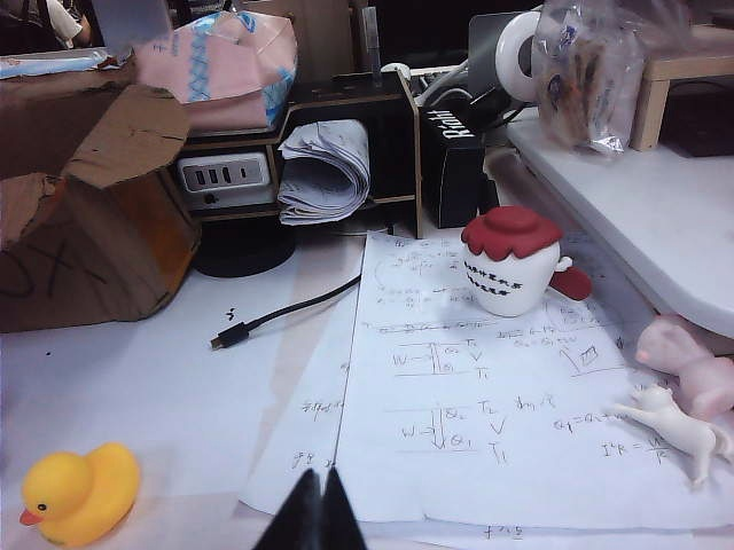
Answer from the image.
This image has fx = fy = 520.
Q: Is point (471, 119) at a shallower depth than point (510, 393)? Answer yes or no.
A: No.
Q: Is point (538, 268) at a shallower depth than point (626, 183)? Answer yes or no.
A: Yes.
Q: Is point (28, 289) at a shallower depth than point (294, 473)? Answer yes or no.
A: No.
